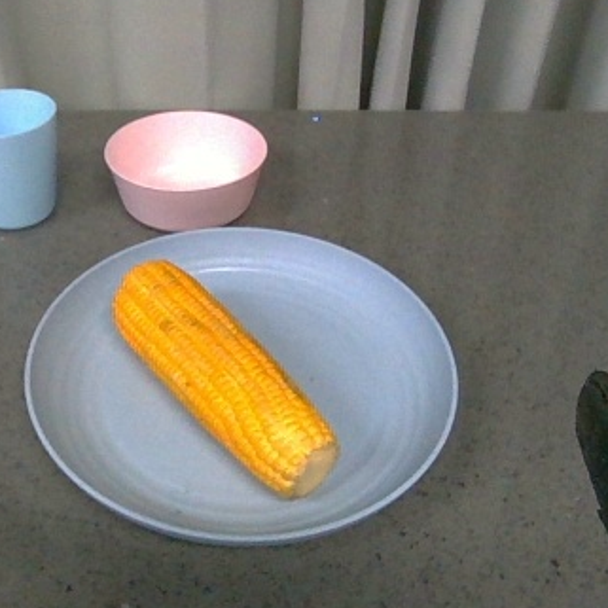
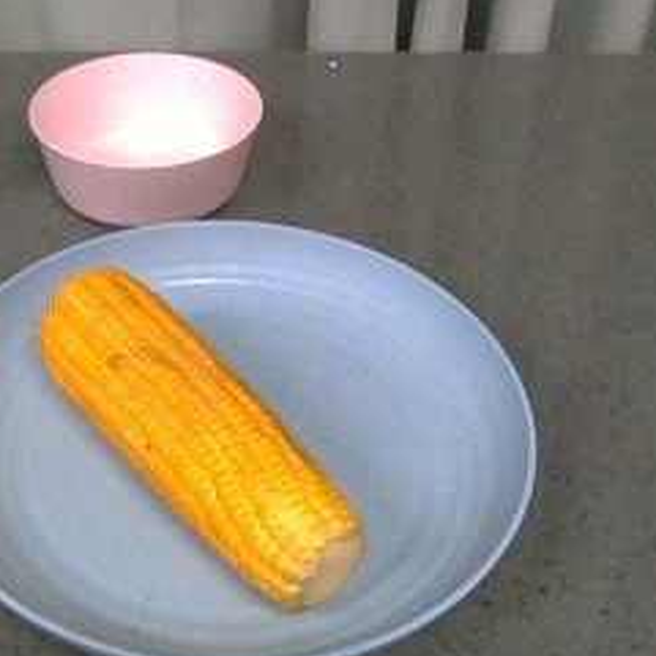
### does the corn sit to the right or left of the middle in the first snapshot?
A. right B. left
B.

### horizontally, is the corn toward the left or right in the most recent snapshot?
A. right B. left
B.

